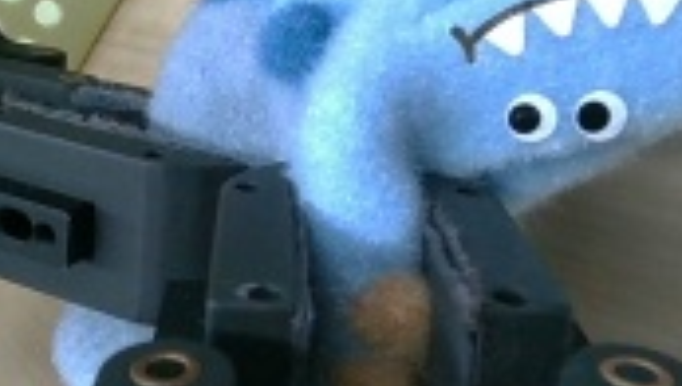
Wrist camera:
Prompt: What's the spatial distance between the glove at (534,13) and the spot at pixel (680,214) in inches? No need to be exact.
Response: 3

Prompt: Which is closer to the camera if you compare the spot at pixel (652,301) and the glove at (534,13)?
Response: glove at (534,13)

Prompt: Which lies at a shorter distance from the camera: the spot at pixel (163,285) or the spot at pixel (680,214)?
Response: spot at pixel (163,285)

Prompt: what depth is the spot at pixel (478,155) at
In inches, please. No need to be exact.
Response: 4

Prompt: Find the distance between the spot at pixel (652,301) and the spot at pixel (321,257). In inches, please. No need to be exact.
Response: 3

